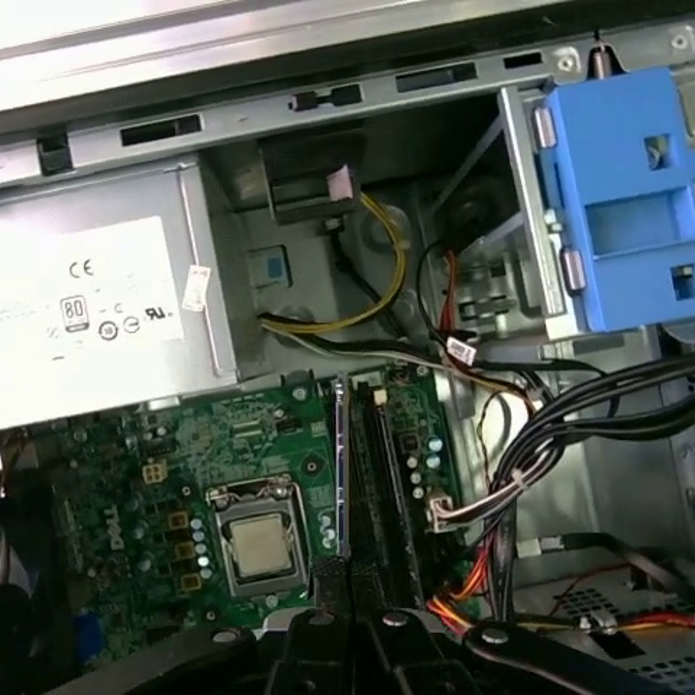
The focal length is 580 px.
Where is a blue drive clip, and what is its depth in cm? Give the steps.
Pixel: (621, 173)
Edges: (608, 78), (659, 322)
Size in pixels = √((659 − 608)² + (322 − 78)²) = 249 px
True size ≈ 8.0 cm
Distance = focal length × true size / size in pixels = 580 × 8.0 / 249 = 18.6 cm
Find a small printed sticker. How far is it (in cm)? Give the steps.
Pixel: (196, 283)
Edges: (192, 311), (201, 267)
Size in pixels = √((201 − 192)² + (311 − 267)²) = 45 px
True size ≈ 1.5 cm
Distance = focal length × true size / size in pixels = 580 × 1.5 / 45 = 19.3 cm
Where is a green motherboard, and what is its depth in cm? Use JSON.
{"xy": [196, 506], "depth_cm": 33.6}
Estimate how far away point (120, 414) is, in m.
0.342
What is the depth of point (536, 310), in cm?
34.2
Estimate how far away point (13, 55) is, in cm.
17.7
